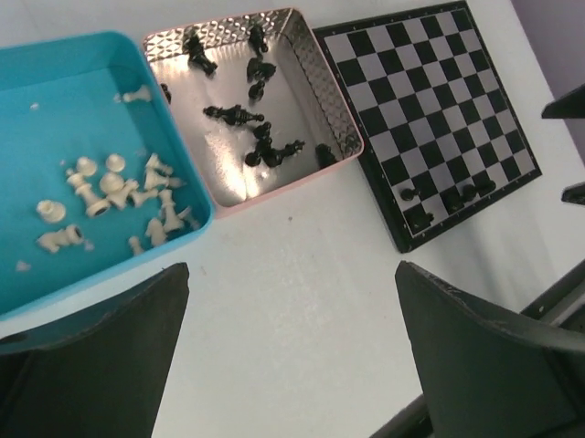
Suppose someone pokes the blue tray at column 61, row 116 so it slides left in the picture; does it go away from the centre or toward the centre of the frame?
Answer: Away from the centre
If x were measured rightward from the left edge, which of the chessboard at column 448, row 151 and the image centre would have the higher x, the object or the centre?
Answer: The object
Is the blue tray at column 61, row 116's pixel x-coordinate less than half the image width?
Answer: Yes
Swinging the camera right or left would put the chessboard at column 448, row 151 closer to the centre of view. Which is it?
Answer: Right
